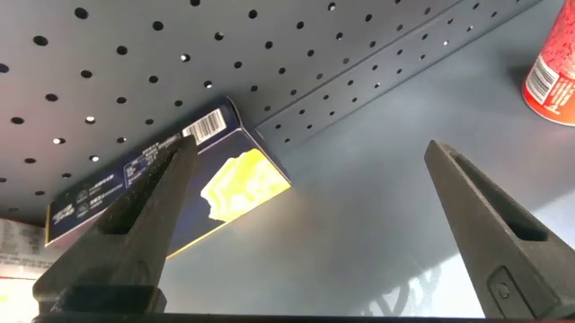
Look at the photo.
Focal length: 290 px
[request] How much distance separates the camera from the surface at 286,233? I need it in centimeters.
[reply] 25.7 centimeters
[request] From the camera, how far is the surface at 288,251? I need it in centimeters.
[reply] 24.9 centimeters
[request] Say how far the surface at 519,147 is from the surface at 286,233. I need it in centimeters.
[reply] 20.0 centimeters
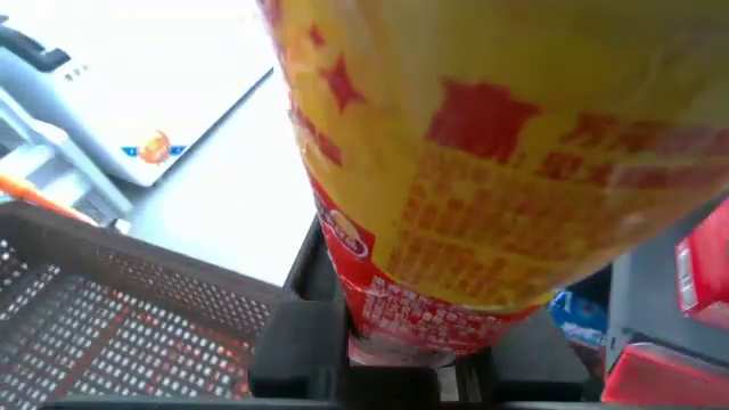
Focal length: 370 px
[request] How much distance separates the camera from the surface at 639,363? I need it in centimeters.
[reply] 21.4 centimeters
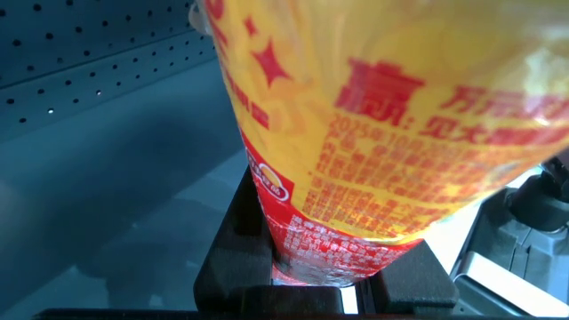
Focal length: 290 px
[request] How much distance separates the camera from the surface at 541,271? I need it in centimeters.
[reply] 36.6 centimeters
